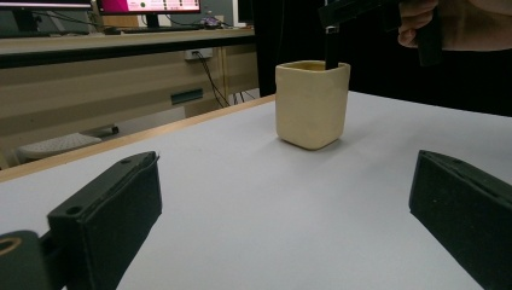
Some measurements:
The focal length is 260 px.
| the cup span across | 3.8 in |
